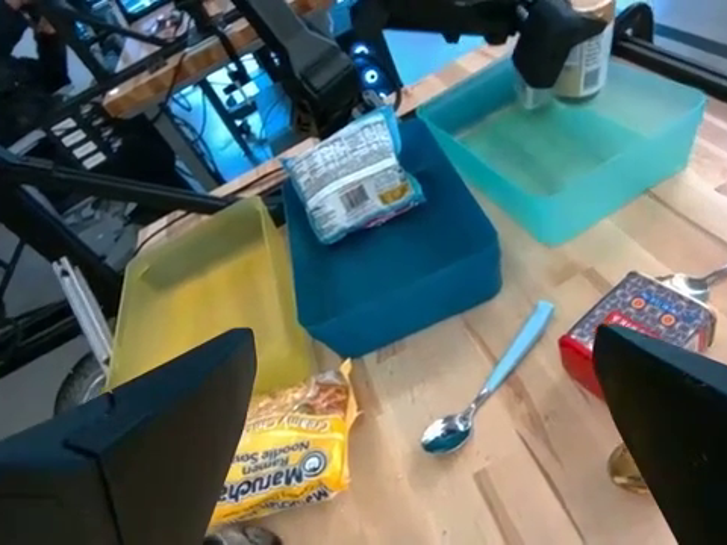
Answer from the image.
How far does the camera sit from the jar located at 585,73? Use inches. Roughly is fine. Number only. 19
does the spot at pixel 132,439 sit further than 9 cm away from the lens no
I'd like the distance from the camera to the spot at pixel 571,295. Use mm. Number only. 410
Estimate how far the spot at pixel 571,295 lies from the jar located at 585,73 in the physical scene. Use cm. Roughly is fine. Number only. 23
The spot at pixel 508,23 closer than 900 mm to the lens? yes
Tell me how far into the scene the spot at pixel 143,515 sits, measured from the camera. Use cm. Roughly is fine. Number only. 7
